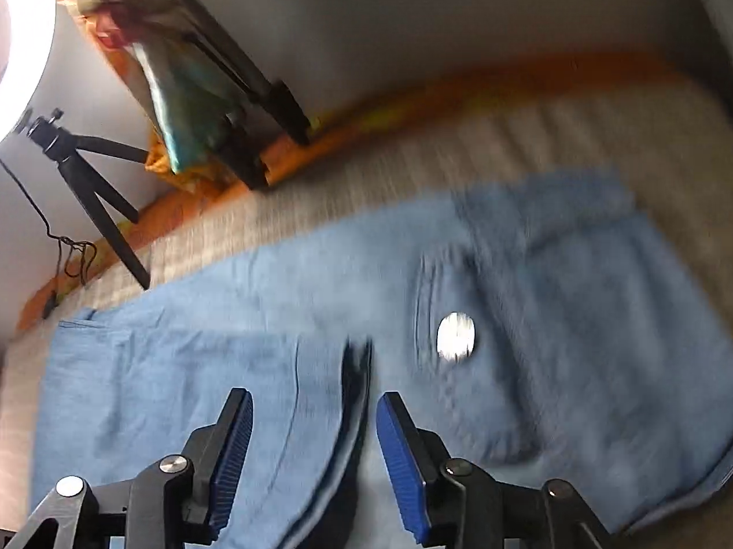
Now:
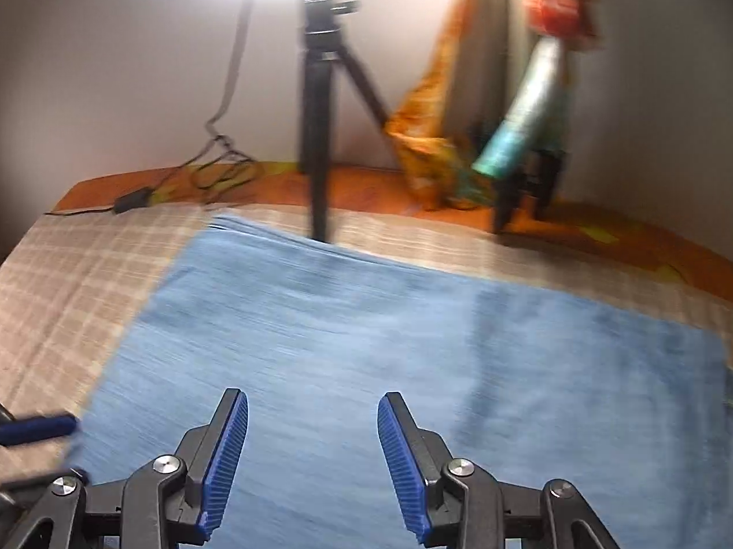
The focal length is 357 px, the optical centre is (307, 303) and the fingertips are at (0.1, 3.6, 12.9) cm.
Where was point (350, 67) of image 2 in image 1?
[90, 147]
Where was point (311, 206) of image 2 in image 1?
[120, 259]
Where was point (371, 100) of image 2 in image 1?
[127, 154]
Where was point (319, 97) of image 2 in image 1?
[79, 188]
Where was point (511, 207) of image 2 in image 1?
[251, 163]
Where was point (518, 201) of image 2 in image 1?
[263, 150]
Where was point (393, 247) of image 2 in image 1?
[186, 253]
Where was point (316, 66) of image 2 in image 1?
[64, 168]
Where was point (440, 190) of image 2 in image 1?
[209, 180]
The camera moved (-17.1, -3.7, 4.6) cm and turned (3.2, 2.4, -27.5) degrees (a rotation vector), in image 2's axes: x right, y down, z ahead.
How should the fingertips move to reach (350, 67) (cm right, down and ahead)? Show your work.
Match in image 1: (90, 147)
Lens distortion: too large to triangulate
Estimated depth ≈ 23.8 cm
Right of the camera ≈ 3.4 cm
Down from the camera ≈ -18.8 cm
Offset = (right, down, depth) - fingertips = (3.4, -18.8, 23.8) - (0.1, 3.6, 12.9) = (3.3, -22.4, 10.9) cm
Between the fingers? no
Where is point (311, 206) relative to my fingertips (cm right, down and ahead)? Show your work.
Match in image 1: (120, 259)
Lens distortion: too large to triangulate
Estimated depth ≈ 28.5 cm
Right of the camera ≈ 0.3 cm
Down from the camera ≈ -8.0 cm
Offset = (right, down, depth) - fingertips = (0.3, -8.0, 28.5) - (0.1, 3.6, 12.9) = (0.2, -11.6, 15.6) cm
Between the fingers? no
